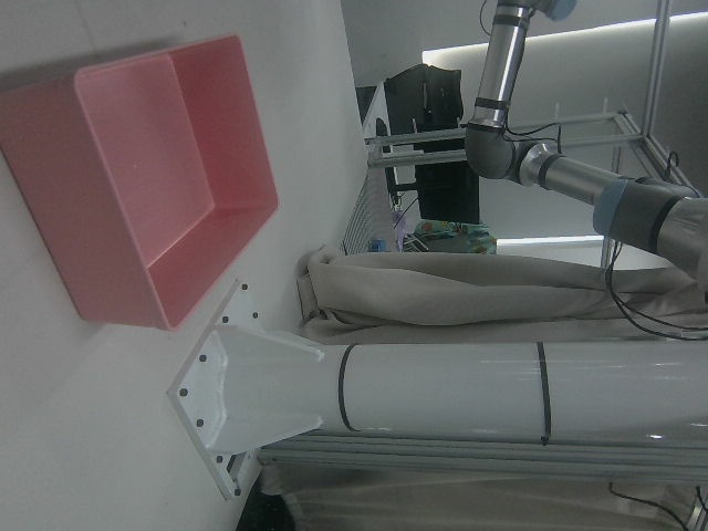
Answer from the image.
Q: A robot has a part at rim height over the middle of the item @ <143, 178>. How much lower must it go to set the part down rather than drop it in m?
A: 0.097 m
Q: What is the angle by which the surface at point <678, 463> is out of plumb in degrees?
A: 1 deg
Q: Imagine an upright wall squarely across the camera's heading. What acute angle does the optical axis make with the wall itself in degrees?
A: 76 deg
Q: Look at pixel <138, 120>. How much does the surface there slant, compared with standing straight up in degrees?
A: 89 deg
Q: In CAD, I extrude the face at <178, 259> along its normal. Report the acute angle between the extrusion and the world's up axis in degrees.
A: 88 deg
